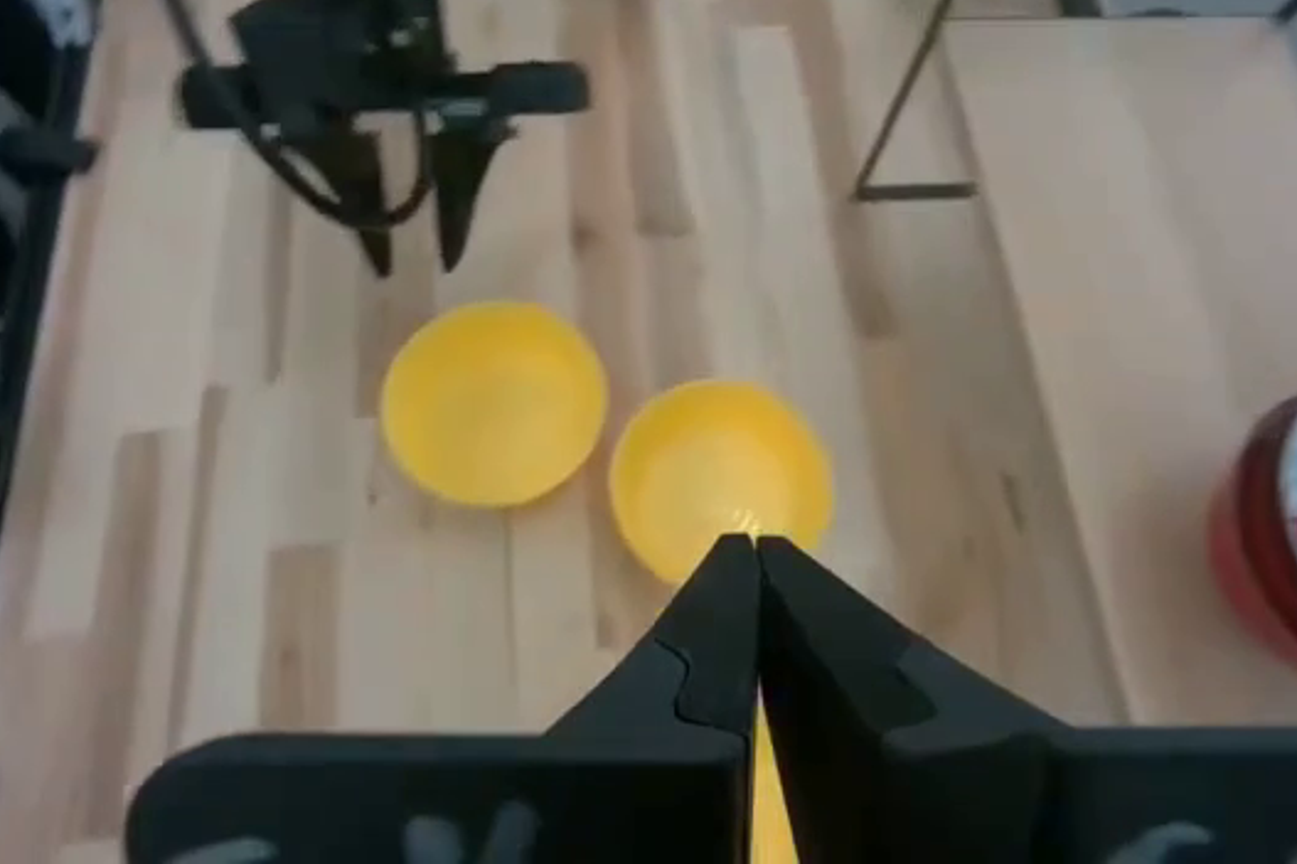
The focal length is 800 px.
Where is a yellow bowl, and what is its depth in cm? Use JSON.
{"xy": [495, 385], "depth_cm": 48.3}
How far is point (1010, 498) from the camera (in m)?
0.486
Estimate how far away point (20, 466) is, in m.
0.445
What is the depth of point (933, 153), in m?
0.575
